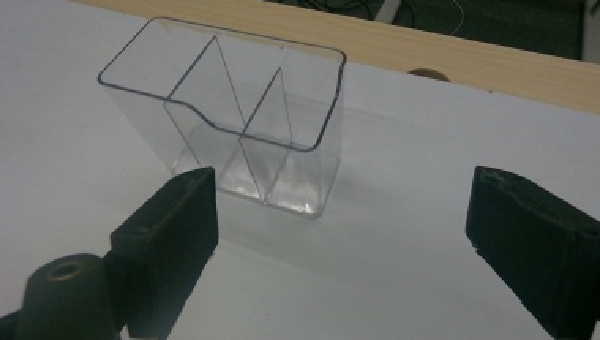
Question: What depth does the camera see the organizer located at (237,119) at?
(1) 26.8 cm (2) 54.3 cm
Answer: (1)

Question: Point (348,41) is how far from the camera?
(1) 55.1 cm (2) 36.6 cm (3) 24.3 cm (4) 82.9 cm
Answer: (2)

Question: What distance is point (8,309) from the camera at?
(1) 22.8 cm (2) 46.5 cm
Answer: (1)

Question: distance camera point (449,247)
(1) 23.0 cm (2) 12.5 cm (3) 6.8 cm (4) 42.3 cm
Answer: (1)

